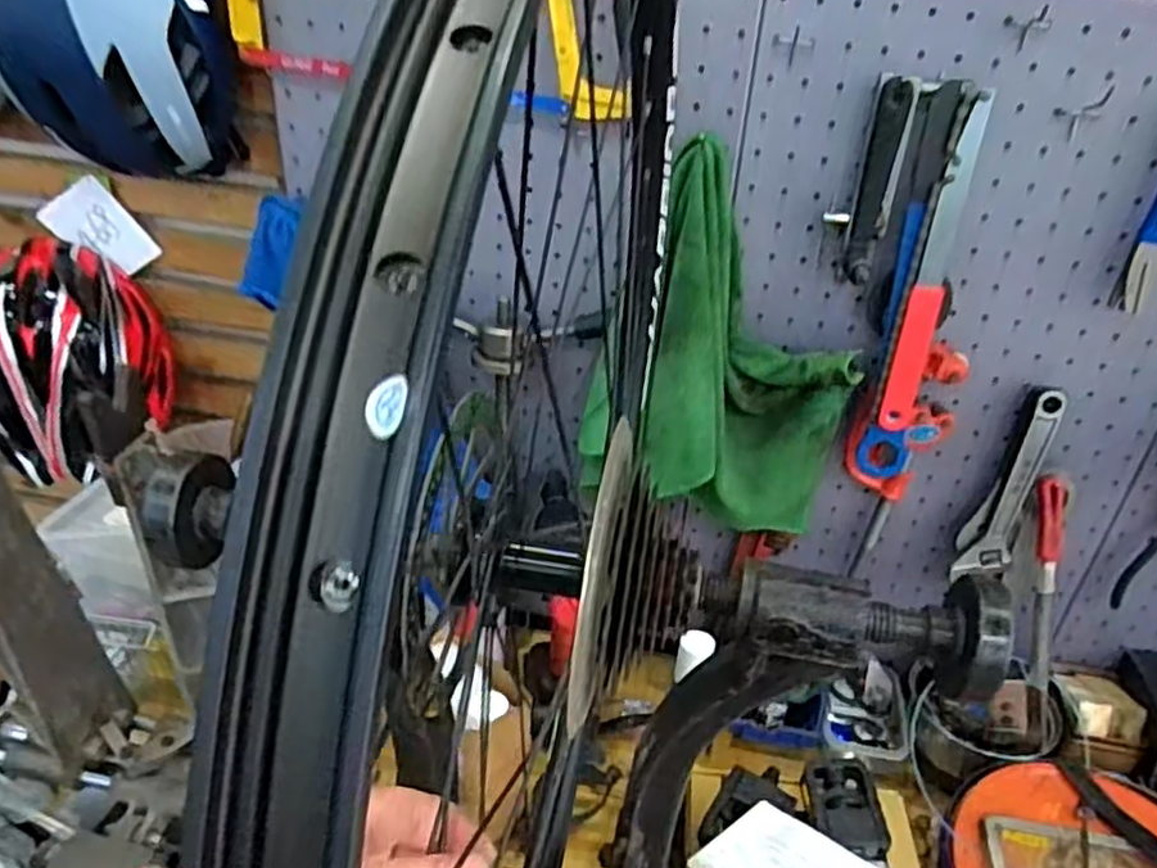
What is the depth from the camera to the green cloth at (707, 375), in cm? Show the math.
Edge pixels: (715, 137), (587, 476)
Real size across the line of sight ≈ 34.8 cm
Size in the image = √((715 − 587)² + (476 − 137)²) = 362 px
Focal length ≈ 840 px
Depth = focal length × real size ÷ size in the image = 840 × 34.8 ÷ 362 = 80.8 cm
